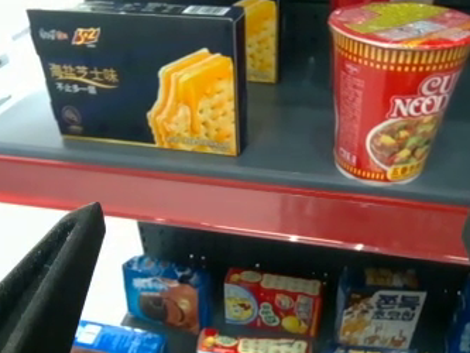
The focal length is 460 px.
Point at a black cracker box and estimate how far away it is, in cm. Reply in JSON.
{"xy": [141, 60], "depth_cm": 30.9}
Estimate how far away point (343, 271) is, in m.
0.60
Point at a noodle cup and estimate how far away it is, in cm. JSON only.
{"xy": [405, 43], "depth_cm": 24.6}
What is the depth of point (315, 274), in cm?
68.3
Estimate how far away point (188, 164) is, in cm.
31.0
